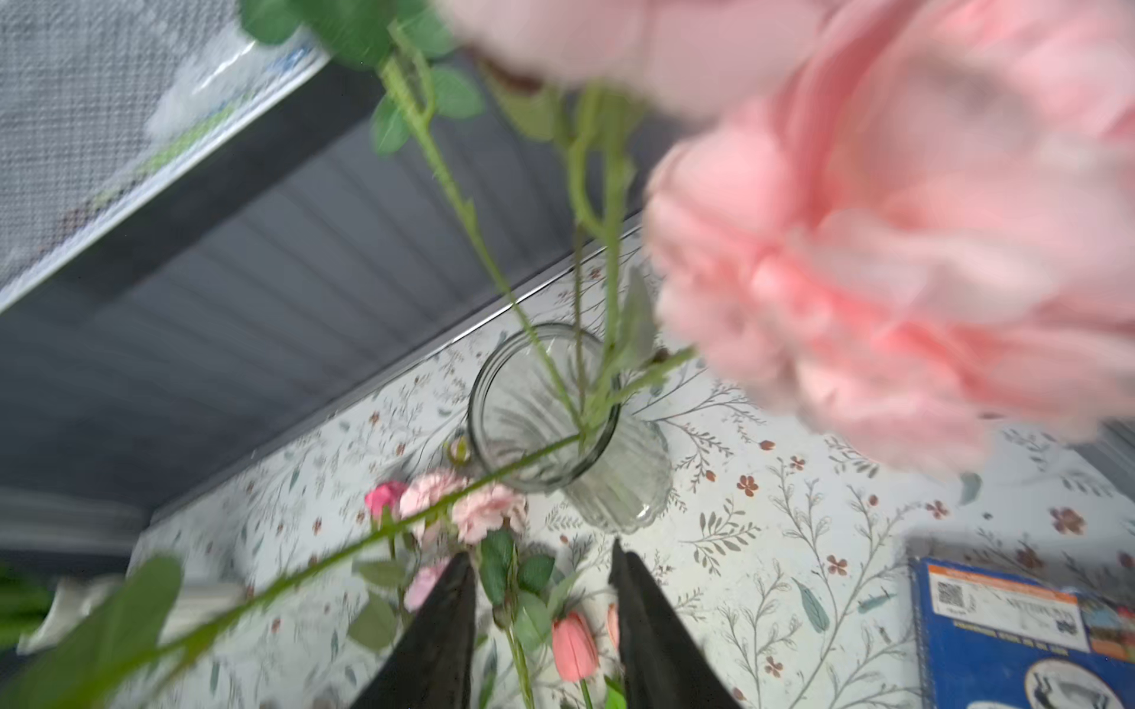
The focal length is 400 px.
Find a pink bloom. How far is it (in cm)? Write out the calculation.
Position in the image: (490, 506)
Edge pixels: (453, 521), (526, 503)
Span in the image = √((526 - 453)² + (521 - 503)²) = 75 px
True span ≈ 7.5 cm
Distance = focal length × true span / span in the image = 400 × 7.5 / 75 = 40.0 cm
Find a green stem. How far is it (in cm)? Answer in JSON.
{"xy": [392, 75], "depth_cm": 19.2}
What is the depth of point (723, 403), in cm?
40.1
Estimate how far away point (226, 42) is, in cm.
23.5
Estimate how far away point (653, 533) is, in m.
0.374
